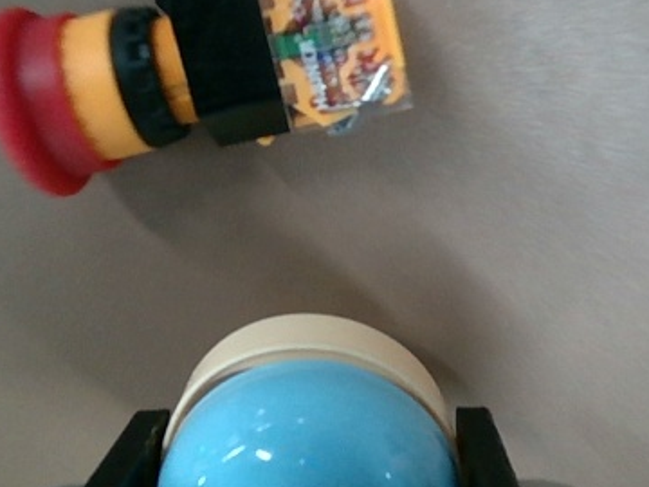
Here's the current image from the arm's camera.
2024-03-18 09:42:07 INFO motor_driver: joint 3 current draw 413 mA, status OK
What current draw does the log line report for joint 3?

413 mA

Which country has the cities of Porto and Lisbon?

Portugal

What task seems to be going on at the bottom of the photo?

A gripper seems to be grasping or reaching for a domed object.

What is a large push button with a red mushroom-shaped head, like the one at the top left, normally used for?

Stopping a machine in an emergency

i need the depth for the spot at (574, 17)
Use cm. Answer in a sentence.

In this image, the depth of the spot at (574, 17) is roughly 14.2 cm.

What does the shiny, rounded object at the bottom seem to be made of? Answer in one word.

Plastic

